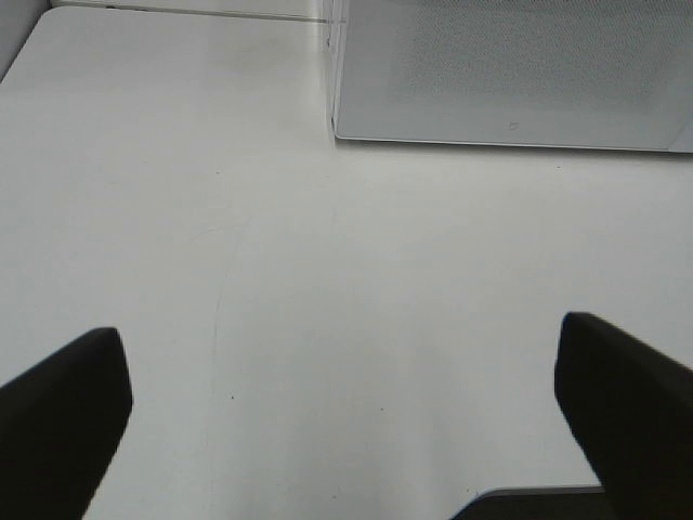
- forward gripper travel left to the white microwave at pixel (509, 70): 40.7 cm
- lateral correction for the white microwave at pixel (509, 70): Right
